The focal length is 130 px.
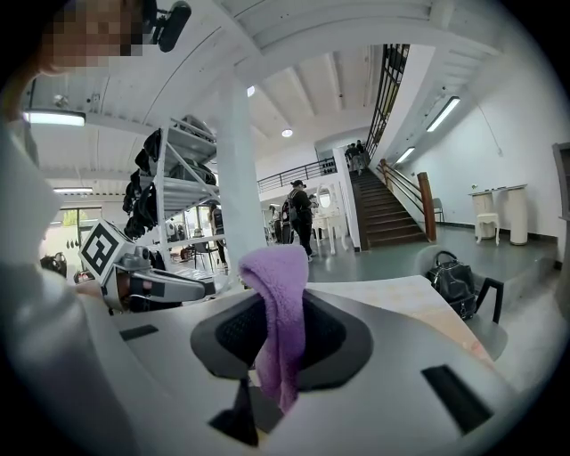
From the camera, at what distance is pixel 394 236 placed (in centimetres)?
224.9

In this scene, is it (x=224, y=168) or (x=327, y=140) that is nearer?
(x=224, y=168)

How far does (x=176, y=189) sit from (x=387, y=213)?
381.4 centimetres

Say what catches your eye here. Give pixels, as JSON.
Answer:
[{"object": "cloth", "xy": [280, 285]}]

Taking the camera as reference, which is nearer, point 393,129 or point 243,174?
point 243,174

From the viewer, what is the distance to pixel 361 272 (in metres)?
1.573

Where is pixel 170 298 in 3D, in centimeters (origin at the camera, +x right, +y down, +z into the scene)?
(-14.8, 9.6, 12.7)

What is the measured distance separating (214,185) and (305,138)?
570.3 centimetres

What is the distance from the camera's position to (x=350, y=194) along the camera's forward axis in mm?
2354

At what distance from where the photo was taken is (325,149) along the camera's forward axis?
5247 millimetres

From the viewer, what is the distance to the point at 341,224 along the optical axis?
266.5 cm

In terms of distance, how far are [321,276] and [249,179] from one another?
1.503 metres

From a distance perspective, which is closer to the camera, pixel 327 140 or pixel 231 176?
pixel 231 176

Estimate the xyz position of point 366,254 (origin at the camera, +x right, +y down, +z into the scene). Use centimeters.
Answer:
(141.0, 53.1, 212.0)

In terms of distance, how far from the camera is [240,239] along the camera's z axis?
93.4 centimetres

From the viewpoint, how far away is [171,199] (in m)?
1.043

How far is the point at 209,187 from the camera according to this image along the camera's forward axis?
0.957 m

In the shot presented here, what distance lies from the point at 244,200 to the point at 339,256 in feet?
6.766
